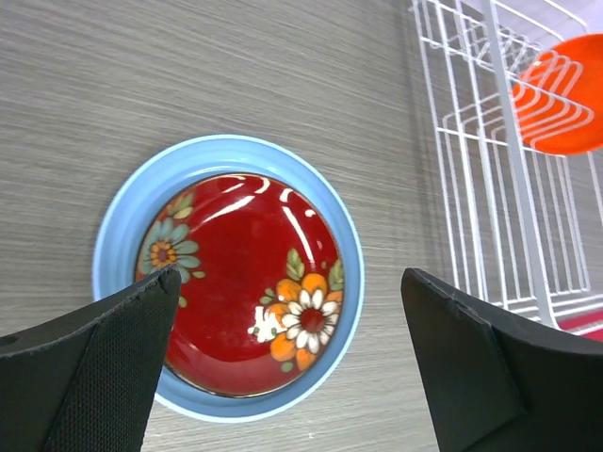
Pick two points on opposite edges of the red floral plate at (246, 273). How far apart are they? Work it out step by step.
Real span ~ 15.6 cm
Edge pixels: (205, 179), (282, 386)
Apparent span = sqrt((282 - 205)**2 + (386 - 179)**2) = 221 px
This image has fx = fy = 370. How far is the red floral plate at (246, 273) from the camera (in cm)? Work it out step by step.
Distance from the camera = focal length * real span / apparent span = 370 * 15.6 / 221 = 26.1 cm
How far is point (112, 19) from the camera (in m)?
0.271
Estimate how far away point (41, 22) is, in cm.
24.8
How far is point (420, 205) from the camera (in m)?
0.397
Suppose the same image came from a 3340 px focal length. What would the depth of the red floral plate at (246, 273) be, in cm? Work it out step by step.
Distance from the camera = focal length * real span / apparent span = 3340 * 15.6 / 221 = 235.8 cm
